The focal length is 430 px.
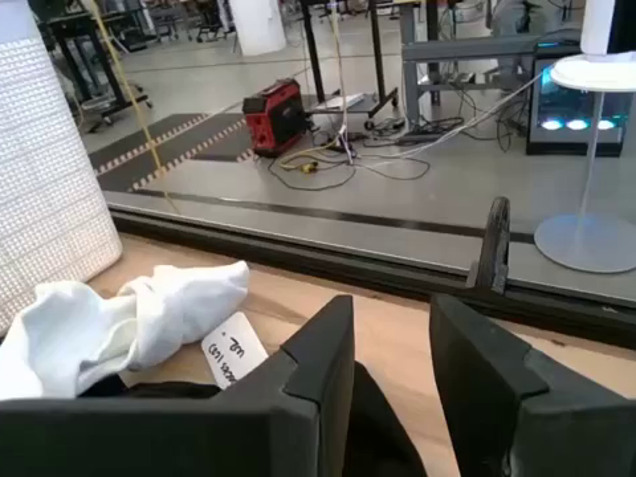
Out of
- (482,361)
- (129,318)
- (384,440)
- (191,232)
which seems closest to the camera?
(482,361)

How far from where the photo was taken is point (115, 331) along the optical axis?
25.4cm

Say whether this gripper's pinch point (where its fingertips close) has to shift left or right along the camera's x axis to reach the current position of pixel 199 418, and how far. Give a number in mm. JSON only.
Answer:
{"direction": "left", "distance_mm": 28}

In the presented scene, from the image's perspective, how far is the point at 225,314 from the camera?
0.937 feet

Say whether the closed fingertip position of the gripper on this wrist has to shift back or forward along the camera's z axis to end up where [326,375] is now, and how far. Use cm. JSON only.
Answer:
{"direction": "back", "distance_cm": 4.2}

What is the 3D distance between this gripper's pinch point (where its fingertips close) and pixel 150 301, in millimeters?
190

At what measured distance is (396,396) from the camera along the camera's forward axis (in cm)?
22.6

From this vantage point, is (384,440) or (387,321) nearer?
(384,440)

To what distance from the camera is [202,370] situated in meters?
0.267

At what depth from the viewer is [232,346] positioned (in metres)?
0.277

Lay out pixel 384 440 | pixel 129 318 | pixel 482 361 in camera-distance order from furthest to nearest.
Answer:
pixel 129 318, pixel 384 440, pixel 482 361

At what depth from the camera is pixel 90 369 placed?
0.244m

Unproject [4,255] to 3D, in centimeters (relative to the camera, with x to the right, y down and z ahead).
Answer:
(-22.8, 1.2, 32.7)

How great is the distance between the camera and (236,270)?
0.277 meters

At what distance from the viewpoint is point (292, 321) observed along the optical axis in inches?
11.62

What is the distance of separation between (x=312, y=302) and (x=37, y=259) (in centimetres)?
21.9

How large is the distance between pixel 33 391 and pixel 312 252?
0.194m

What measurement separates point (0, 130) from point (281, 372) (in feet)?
1.089

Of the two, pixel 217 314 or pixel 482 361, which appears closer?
pixel 482 361

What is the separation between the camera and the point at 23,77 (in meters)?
0.309

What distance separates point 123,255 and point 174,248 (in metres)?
0.049

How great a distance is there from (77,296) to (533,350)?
0.243 metres

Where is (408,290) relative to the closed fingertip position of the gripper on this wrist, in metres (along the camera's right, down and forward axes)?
(0.045, 0.017, 0.188)

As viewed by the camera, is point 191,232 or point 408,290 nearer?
point 408,290

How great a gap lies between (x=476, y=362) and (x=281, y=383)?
0.109ft

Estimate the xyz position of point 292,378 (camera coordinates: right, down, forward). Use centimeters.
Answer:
(-0.4, 2.1, 6.5)

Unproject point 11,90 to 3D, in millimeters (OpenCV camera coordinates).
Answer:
(-208, -100, 305)
